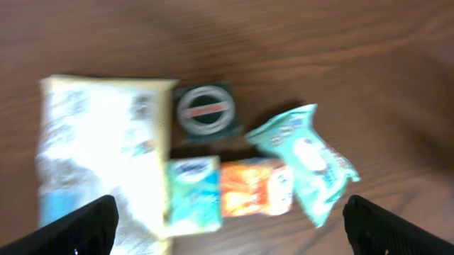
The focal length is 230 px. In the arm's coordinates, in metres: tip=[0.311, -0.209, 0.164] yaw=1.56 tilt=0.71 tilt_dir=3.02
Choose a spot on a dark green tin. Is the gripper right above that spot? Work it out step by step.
Dark green tin: pixel (207, 114)
Spot straight below the gripper: (214, 195)
Offset right in the image ~ -0.010 m
Offset up in the image ~ 0.086 m
Image right, in the arm's axes = (cos(yaw), sin(yaw)) = (cos(1.56), sin(1.56)) = (0.011, 1.000)
Image up, in the arm's axes = (-sin(yaw), cos(yaw)) = (-1.000, 0.011)
Move = offset right * image right + offset up * image up = -0.010 * (0.011, 1.000) + 0.086 * (-1.000, 0.011) = (-0.086, -0.009) m
New position = tip + move = (0.311, -0.209) + (-0.086, -0.009) = (0.225, -0.218) m
Distance to move = sqrt((-0.086)**2 + (-0.009)**2) = 0.086 m
Lined up (within 0.02 m)? 0.086 >= 0.02, so no
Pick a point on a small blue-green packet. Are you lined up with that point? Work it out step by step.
Small blue-green packet: pixel (193, 195)
Spot straight below the gripper: (214, 195)
Offset right in the image ~ -0.021 m
Offset up in the image ~ 0.001 m
Image right, in the arm's axes = (cos(yaw), sin(yaw)) = (cos(1.56), sin(1.56)) = (0.011, 1.000)
Image up, in the arm's axes = (-sin(yaw), cos(yaw)) = (-1.000, 0.011)
Move = offset right * image right + offset up * image up = -0.021 * (0.011, 1.000) + 0.001 * (-1.000, 0.011) = (-0.001, -0.021) m
New position = tip + move = (0.311, -0.209) + (-0.001, -0.021) = (0.310, -0.230) m
Distance to move = sqrt((-0.001)**2 + (-0.021)**2) = 0.021 m
Lined up (within 0.02 m)? 0.021 >= 0.02, so no
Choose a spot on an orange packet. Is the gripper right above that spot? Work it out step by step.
Orange packet: pixel (255, 187)
Spot straight below the gripper: (214, 195)
Offset right in the image ~ 0.041 m
Offset up in the image ~ 0.008 m
Image right, in the arm's axes = (cos(yaw), sin(yaw)) = (cos(1.56), sin(1.56)) = (0.011, 1.000)
Image up, in the arm's axes = (-sin(yaw), cos(yaw)) = (-1.000, 0.011)
Move = offset right * image right + offset up * image up = 0.041 * (0.011, 1.000) + 0.008 * (-1.000, 0.011) = (-0.008, 0.041) m
New position = tip + move = (0.311, -0.209) + (-0.008, 0.041) = (0.303, -0.168) m
Distance to move = sqrt((-0.008)**2 + 0.041**2) = 0.042 m
Lined up (within 0.02 m)? 0.042 >= 0.02, so no
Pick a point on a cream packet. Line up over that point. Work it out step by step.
Cream packet: pixel (100, 156)
Spot straight below the gripper: (214, 195)
Offset right in the image ~ -0.110 m
Offset up in the image ~ 0.036 m
Image right, in the arm's axes = (cos(yaw), sin(yaw)) = (cos(1.56), sin(1.56)) = (0.011, 1.000)
Image up, in the arm's axes = (-sin(yaw), cos(yaw)) = (-1.000, 0.011)
Move = offset right * image right + offset up * image up = -0.110 * (0.011, 1.000) + 0.036 * (-1.000, 0.011) = (-0.037, -0.110) m
New position = tip + move = (0.311, -0.209) + (-0.037, -0.110) = (0.274, -0.319) m
Distance to move = sqrt((-0.037)**2 + (-0.110)**2) = 0.116 m
Lined up to begin with (within 0.02 m)? 0.116 >= 0.02, so no
